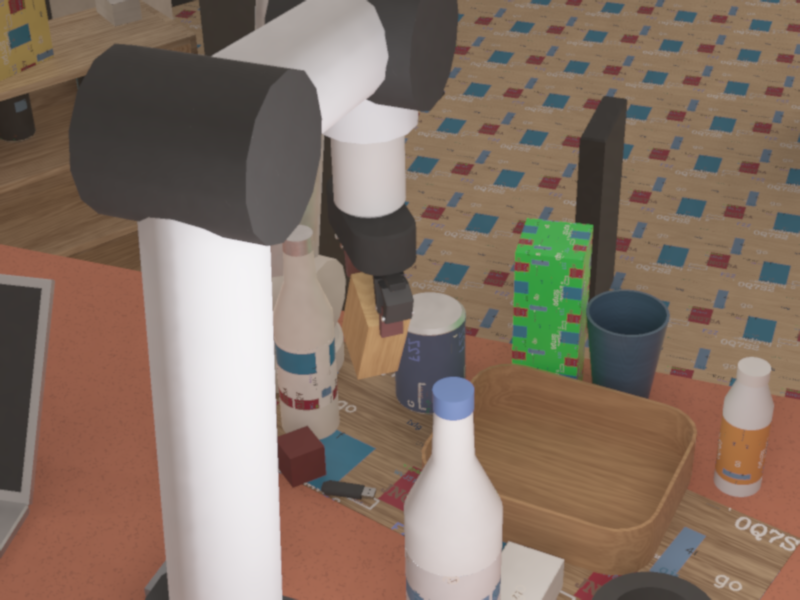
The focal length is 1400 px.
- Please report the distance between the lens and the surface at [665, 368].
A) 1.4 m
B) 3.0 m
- B
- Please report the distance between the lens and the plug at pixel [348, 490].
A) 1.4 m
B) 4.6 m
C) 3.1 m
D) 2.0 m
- A
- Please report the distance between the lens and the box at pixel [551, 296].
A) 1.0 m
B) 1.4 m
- B
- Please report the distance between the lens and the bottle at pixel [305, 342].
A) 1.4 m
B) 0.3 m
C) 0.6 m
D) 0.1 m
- A
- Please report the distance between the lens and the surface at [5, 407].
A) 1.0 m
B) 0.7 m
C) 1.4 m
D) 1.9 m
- C
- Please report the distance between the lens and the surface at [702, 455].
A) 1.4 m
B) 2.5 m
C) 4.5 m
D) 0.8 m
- A
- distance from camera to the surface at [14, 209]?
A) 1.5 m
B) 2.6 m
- B
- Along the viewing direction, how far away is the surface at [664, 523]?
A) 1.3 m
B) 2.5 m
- A
